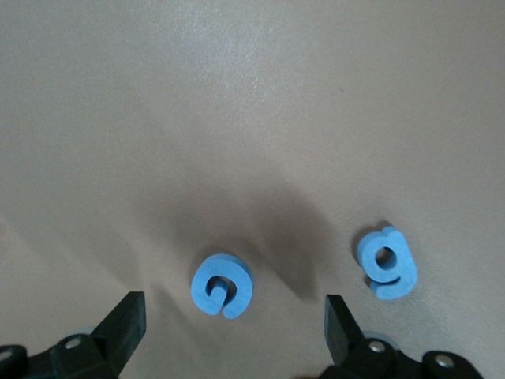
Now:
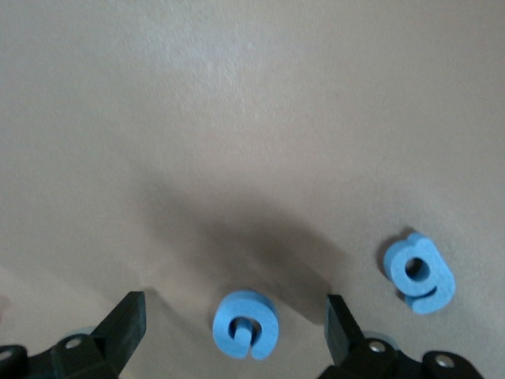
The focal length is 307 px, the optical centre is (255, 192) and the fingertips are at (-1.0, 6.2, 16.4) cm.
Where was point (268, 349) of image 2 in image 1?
[239, 310]
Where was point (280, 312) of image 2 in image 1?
[256, 278]
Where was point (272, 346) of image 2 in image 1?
[243, 307]
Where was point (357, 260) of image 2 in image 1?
[334, 243]
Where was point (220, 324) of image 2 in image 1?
[199, 281]
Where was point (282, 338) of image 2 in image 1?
[254, 302]
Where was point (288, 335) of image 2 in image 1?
[260, 300]
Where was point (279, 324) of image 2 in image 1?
[253, 288]
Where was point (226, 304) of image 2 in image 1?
[207, 263]
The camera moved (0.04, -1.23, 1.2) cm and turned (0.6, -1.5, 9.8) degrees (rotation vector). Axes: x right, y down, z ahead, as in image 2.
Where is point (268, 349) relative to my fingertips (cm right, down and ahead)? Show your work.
Same point in image 1: (239, 310)
Lens distortion: small
Corrected for the turn = (239, 310) rotated by (-0.6, 1.5, -9.8) degrees = (268, 314)
Disparity in y = 314 - 349 = -35 px
Pixels from centre = 314 - 192 = 122 px
Depth = (focal length * move down - pixels from centre * move ahead) / disparity = (307 * (-1.23) - 122 * 1.2) / (-35) = (-377.61 - 146.4) / (-35) = -524.01 / (-35) = 15.0 cm
Right of the camera = (x - centre x) * depth / focal length = (268 - 255) * 15.0 / 307 = 0.6 cm
Down from the camera = (y - centre y) * depth / focal length = (349 - 192) * 15.0 / 307 = 7.7 cm
Offset = (right, down, depth) - fingertips = (0.6, 7.7, 15.0) - (-1.0, 6.2, 16.4) = (1.6, 1.5, -1.4) cm
Would closing now pinch that exact spot? maybe
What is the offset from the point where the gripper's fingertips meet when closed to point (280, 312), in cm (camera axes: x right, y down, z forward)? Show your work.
Same point in image 1: (256, 278)
Lens distortion: small
Corrected for the turn = (256, 278) rotated by (-0.6, 1.5, -9.8) degrees = (279, 279)
Disparity in y = 279 - 312 = -33 px
Pixels from centre = 279 - 192 = 87 px
Depth = (focal length * move down - pixels from centre * move ahead) / disparity = (307 * (-1.23) - 87 * 1.2) / (-33) = (-377.61 - 104.4) / (-33) = -482.01 / (-33) = 14.6 cm
Right of the camera = (x - centre x) * depth / focal length = (280 - 255) * 14.6 / 307 = 1.2 cm
Down from the camera = (y - centre y) * depth / focal length = (312 - 192) * 14.6 / 307 = 5.7 cm
Offset = (right, down, depth) - fingertips = (1.2, 5.7, 14.6) - (-1.0, 6.2, 16.4) = (2.2, -0.5, -1.8) cm
Would closing now pinch that exact spot? maybe
